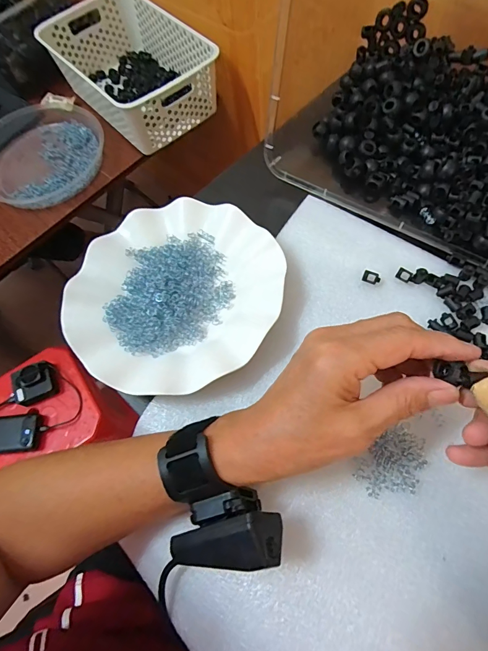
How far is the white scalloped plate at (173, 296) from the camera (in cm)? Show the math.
Endpoints: (62, 296), (283, 296)
Real size: about 18.8 cm
Size in pixels = 283 - 62 = 221 px
Focal length: about 380 px
Distance = focal length * real size / size in pixels = 380 * 18.8 / 221 = 32.3 cm
